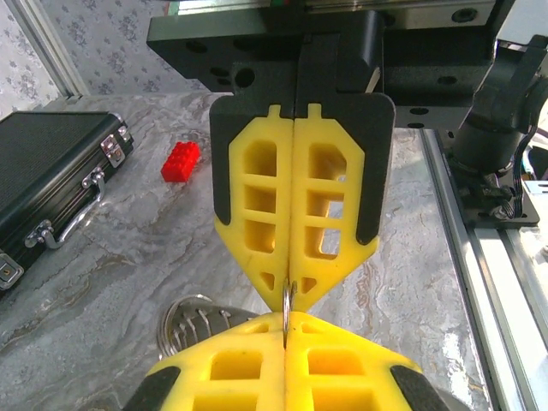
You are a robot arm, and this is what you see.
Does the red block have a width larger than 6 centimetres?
no
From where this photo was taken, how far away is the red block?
44.4 centimetres
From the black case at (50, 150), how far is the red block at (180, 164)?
16.0 centimetres
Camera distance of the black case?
41.7 centimetres
